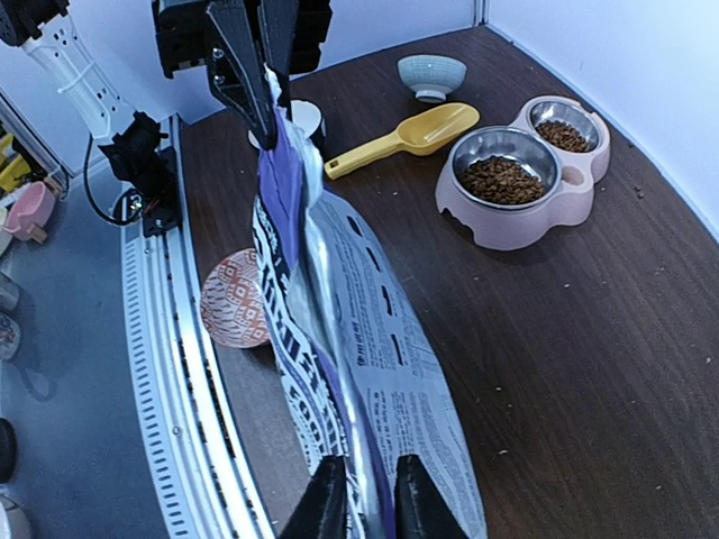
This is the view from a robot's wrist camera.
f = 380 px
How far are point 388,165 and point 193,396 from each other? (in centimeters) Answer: 40.2 cm
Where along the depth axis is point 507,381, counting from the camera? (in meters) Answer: 0.369 m or so.
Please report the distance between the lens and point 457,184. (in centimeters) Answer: 42.6 cm, roughly.
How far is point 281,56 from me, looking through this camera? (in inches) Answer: Approximately 6.2 in.
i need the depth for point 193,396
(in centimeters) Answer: Close to 40.7 cm.
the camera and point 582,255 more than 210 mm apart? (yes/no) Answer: yes
